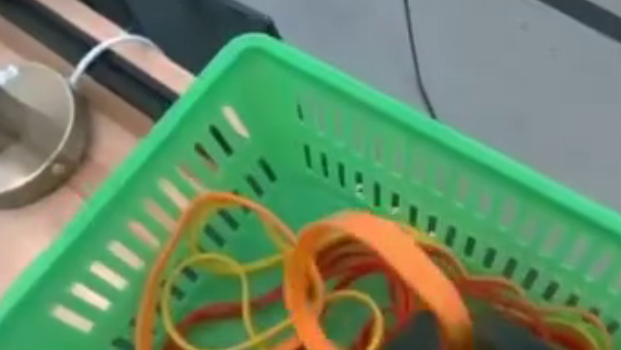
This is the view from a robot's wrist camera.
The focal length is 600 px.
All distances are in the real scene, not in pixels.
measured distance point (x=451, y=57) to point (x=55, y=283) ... 1.351 m
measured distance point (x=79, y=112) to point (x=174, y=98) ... 0.062 m
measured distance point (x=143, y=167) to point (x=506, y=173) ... 0.095 m
